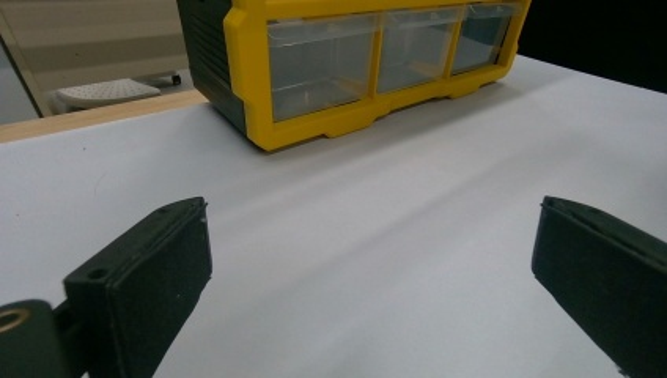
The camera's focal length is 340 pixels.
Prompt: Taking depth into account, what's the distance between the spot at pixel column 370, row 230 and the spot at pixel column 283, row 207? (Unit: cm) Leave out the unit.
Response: 6.3

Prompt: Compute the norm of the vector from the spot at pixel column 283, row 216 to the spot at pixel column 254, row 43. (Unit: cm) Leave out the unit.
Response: 11.9

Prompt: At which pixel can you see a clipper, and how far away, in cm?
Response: can't see any clipper

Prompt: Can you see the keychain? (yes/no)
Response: no

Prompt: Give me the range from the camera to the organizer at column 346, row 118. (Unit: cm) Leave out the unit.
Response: 32.0

